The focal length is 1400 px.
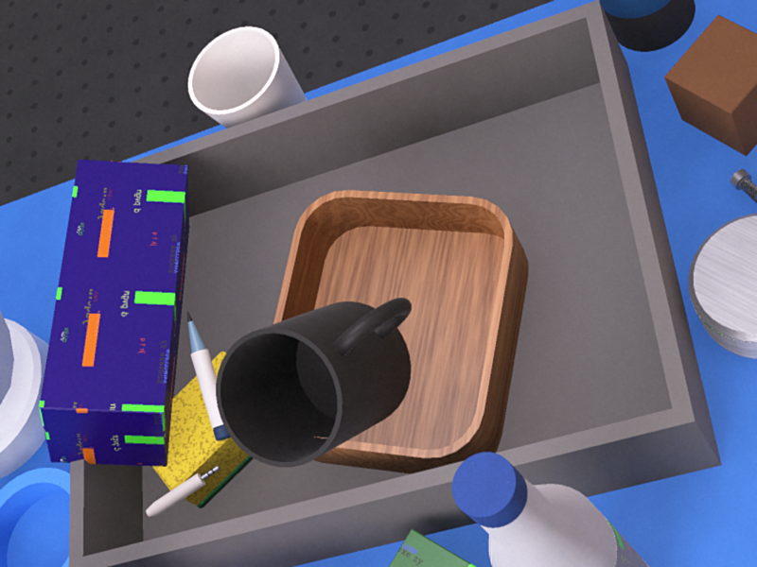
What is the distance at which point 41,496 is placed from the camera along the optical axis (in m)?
1.003

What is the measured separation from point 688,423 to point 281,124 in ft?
1.209

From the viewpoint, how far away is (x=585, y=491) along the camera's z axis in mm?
834

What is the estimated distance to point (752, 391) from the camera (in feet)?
2.720

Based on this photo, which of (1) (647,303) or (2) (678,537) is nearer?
(2) (678,537)

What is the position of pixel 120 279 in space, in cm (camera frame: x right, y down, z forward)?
(-17.0, -0.3, 91.8)

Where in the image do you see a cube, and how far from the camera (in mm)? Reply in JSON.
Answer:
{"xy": [719, 84], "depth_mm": 866}

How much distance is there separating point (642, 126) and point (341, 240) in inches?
8.56

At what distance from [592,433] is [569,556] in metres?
0.125

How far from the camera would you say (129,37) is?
2118 mm

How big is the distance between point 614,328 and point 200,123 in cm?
120.0

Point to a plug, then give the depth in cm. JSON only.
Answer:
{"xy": [180, 492], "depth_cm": 90.5}

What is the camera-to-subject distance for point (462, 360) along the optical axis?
891 mm

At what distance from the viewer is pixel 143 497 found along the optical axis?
96.7 cm

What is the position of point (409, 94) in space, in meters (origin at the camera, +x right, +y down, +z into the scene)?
(0.021, -0.130, 0.955)

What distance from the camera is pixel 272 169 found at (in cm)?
101.8

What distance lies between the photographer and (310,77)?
1934 millimetres

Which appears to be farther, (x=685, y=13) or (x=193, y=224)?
(x=193, y=224)

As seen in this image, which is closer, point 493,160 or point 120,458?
point 120,458
